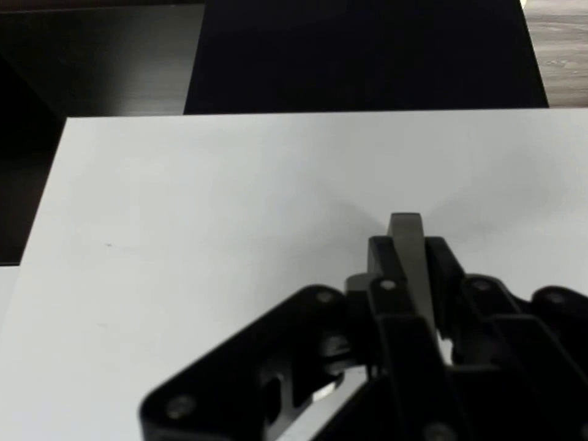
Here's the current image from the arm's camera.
When you look at this photo, can you tell me which of the two, the surface at (587,89) or the grey metallic bar handle located at (407,227), is positioned farther away from the camera that took it? Answer in JSON. Answer: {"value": "surface at (587,89)"}
What distance is there between the surface at (284,65) and the grey metallic bar handle located at (407,227), in inches? No need to be exact. Answer in JSON. Answer: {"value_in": 12}
I want to know how far the surface at (284,65) is from the camera. Report lengths in inches. No need to be exact. Answer in JSON. Answer: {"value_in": 17}
How long would a straight line from the surface at (437,316) to the surface at (483,34) be, in inches? No need to be exact. Answer in JSON. Answer: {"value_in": 15}
